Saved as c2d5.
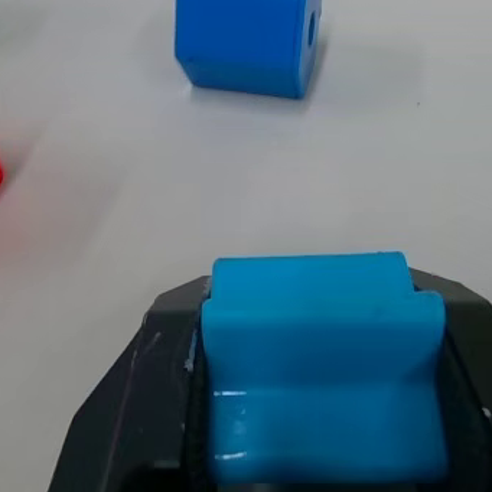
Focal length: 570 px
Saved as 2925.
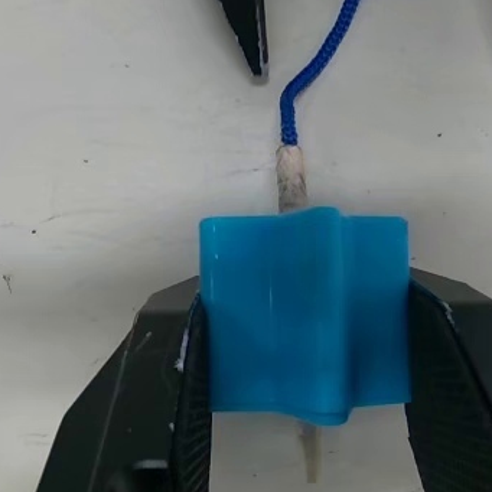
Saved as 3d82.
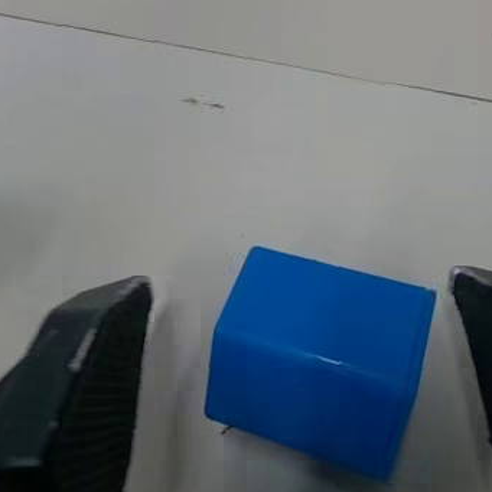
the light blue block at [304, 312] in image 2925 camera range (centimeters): 8
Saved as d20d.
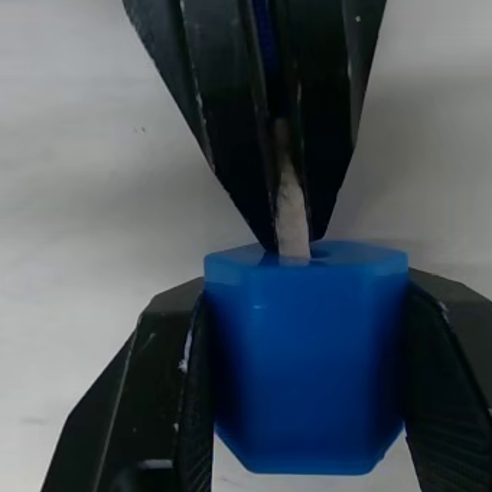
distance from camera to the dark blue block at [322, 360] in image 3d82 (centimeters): 8
